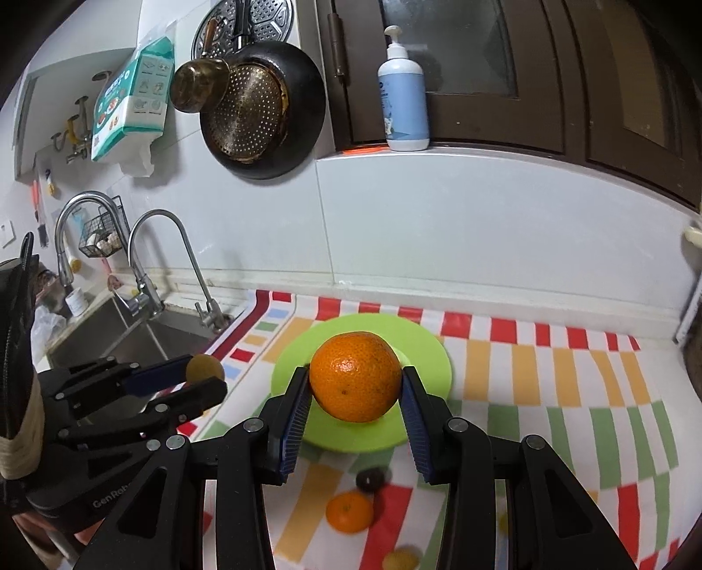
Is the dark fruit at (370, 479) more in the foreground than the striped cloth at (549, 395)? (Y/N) Y.
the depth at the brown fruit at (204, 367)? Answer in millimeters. 149mm.
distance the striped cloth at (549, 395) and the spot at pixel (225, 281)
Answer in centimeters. 60.2cm.
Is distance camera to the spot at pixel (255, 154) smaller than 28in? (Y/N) Y.
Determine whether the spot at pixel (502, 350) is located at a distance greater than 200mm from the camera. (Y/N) Y.
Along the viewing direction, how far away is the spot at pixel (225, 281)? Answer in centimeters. 52.6cm.
